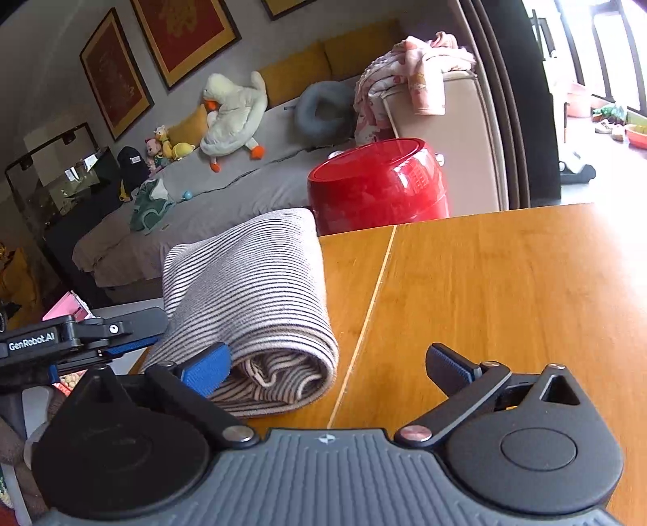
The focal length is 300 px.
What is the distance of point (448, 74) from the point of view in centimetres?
56.3

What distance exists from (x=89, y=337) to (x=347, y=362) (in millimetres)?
172

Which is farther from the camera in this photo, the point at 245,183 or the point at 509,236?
the point at 245,183

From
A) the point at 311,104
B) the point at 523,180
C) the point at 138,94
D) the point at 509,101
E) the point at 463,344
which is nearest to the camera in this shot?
the point at 463,344

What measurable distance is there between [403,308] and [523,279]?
0.324ft

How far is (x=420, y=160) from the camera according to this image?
45.4 cm

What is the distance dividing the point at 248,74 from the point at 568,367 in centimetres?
192.5

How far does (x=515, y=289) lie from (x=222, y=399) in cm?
22.1

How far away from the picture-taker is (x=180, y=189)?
6.048 feet

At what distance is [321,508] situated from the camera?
3.8cm

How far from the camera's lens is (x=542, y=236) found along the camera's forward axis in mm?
221

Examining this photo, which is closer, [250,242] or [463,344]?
[463,344]

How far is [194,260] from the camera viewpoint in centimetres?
24.2

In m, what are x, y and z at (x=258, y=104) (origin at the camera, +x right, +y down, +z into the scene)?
(-0.370, -0.909, 1.408)

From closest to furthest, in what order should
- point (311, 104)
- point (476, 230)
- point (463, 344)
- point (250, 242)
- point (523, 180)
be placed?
point (463, 344)
point (250, 242)
point (476, 230)
point (523, 180)
point (311, 104)

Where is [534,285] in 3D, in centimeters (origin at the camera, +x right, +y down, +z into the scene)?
(15.5, 0.8, 18.7)

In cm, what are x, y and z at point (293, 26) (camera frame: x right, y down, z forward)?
(-18.3, -134.0, 121.6)

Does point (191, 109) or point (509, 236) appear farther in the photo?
point (191, 109)

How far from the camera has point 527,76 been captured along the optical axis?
79.3cm

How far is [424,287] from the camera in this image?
236 mm

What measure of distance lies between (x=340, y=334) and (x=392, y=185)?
0.30 metres

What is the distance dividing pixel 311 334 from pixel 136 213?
213.0 centimetres

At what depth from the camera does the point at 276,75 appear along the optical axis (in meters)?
1.36
